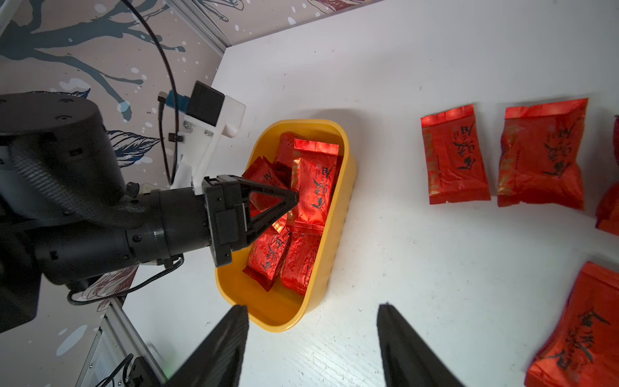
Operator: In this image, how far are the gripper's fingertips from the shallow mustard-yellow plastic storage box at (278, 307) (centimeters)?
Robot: 21.3
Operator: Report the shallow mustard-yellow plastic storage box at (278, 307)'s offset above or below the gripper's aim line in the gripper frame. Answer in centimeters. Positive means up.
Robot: -16.5
